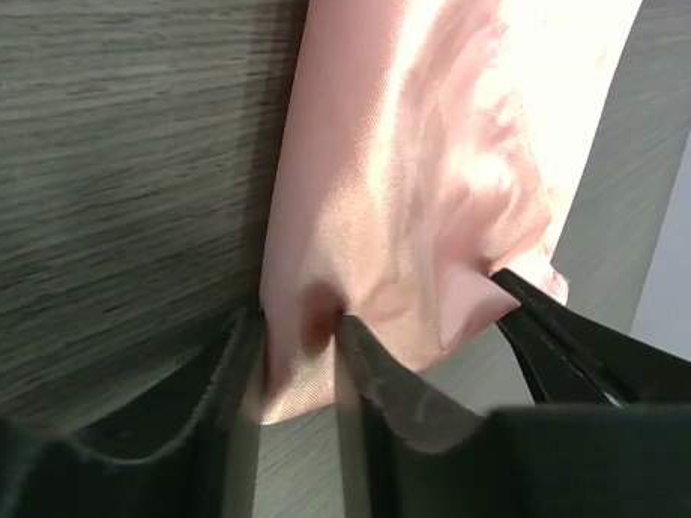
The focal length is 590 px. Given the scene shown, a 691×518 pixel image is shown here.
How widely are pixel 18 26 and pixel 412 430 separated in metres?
0.08

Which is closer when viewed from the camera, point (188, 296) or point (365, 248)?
point (188, 296)

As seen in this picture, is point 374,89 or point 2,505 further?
point 374,89

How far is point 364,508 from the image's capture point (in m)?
0.09

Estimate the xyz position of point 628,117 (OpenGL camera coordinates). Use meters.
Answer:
(0.188, 0.094, -0.402)

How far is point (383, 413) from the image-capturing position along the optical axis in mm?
81

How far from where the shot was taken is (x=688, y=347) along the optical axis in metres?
0.70

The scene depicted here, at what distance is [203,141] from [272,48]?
0.03 m

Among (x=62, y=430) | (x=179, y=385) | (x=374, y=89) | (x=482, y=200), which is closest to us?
(x=179, y=385)

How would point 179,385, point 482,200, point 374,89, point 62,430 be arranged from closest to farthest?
point 179,385, point 62,430, point 374,89, point 482,200

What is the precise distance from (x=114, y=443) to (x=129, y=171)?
6.1 cm

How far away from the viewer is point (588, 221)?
39.6 centimetres

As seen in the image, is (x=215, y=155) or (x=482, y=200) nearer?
(x=215, y=155)

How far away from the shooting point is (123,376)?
126 mm

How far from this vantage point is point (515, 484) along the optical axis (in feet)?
0.12

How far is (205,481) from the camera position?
73 millimetres

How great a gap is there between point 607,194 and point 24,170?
0.40 m

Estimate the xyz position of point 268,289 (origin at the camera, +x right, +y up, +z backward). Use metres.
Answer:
(-0.020, -0.008, -0.148)

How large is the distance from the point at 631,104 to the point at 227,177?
35.3cm

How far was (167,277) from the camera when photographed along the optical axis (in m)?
0.13

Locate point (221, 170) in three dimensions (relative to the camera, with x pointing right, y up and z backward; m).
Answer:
(-0.028, 0.020, -0.130)

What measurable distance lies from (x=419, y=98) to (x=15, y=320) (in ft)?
0.37

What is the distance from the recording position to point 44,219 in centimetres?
10.0
